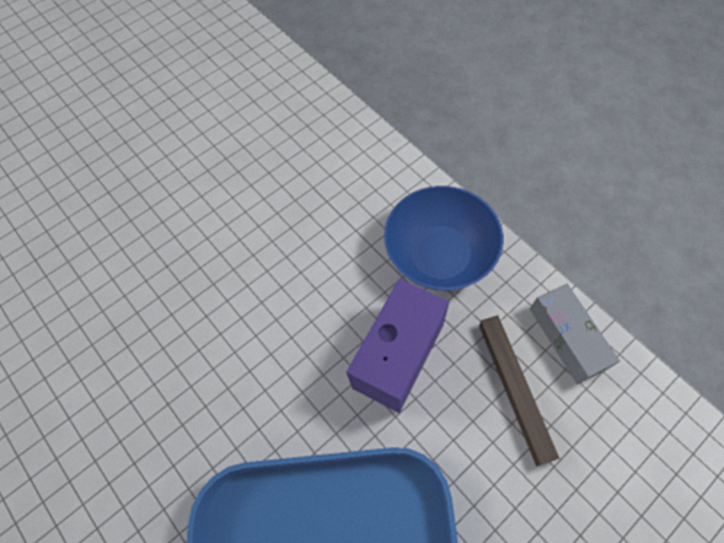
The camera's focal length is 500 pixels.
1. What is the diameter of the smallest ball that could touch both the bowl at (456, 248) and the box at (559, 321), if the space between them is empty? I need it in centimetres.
5.1cm
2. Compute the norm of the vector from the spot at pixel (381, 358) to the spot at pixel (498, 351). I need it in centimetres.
12.5cm
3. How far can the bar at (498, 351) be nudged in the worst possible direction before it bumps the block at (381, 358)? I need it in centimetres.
3.6cm
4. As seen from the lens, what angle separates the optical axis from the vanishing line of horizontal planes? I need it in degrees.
64 deg
